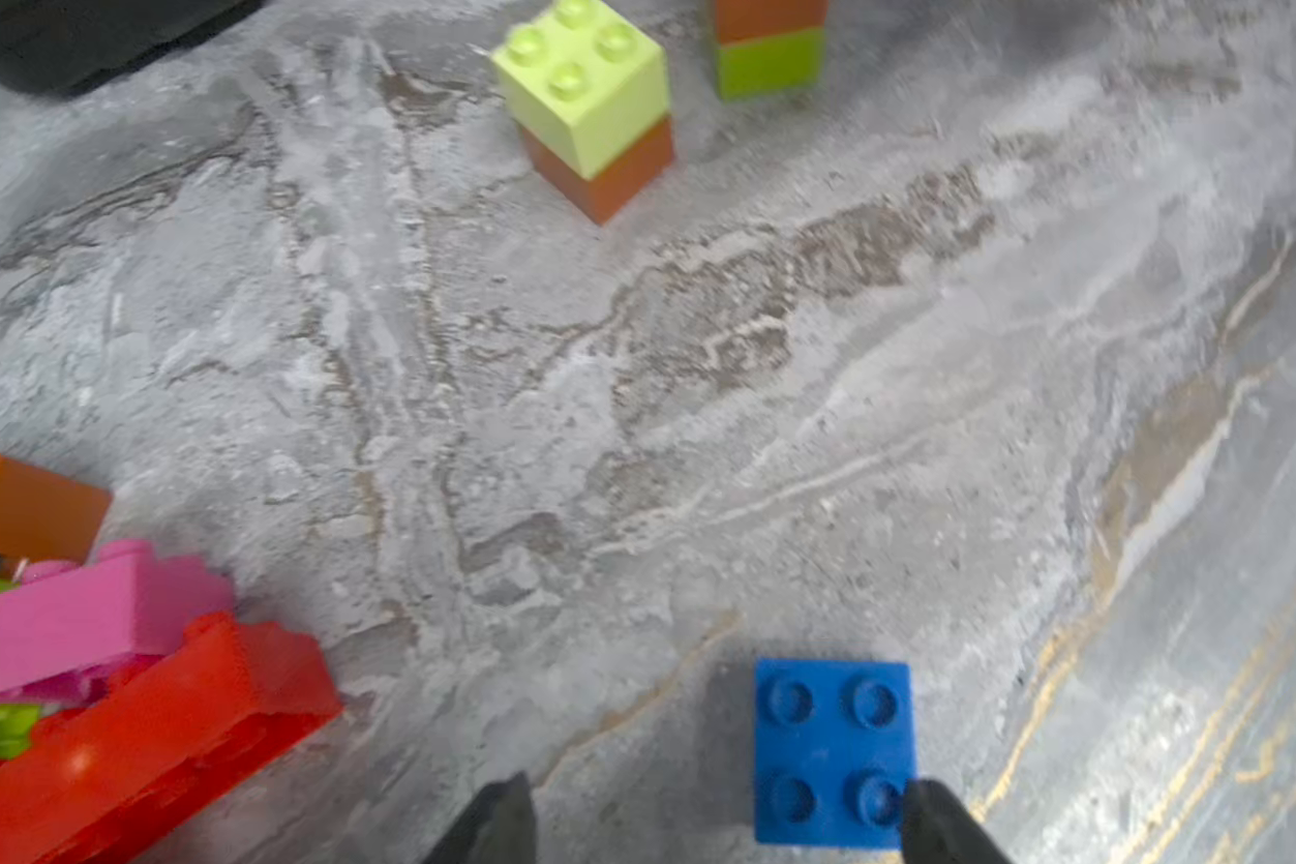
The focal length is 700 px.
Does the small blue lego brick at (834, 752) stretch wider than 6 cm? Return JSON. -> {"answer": false}
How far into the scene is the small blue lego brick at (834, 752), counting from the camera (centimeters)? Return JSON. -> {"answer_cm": 13.3}
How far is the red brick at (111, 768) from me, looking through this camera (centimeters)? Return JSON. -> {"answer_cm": 12.9}
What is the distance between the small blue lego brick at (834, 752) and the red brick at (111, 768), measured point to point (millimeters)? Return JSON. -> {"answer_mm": 135}
